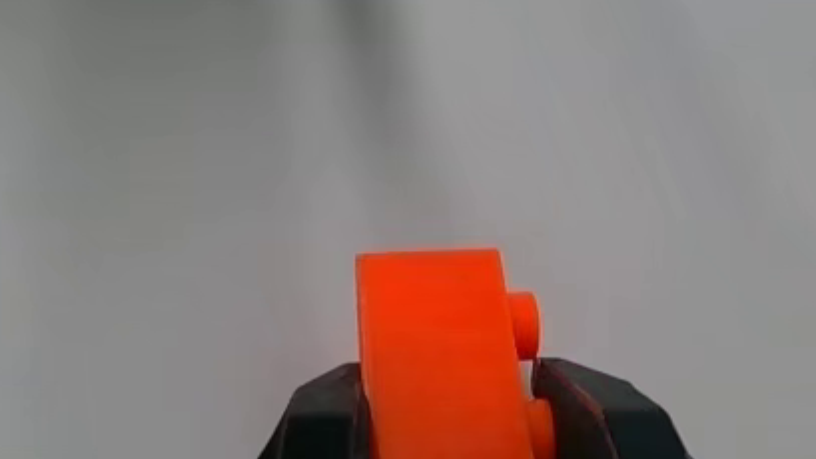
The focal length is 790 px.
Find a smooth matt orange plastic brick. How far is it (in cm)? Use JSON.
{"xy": [441, 376], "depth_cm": 8.7}
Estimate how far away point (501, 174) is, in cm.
13.8
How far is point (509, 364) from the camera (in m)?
0.088
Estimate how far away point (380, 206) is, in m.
0.133
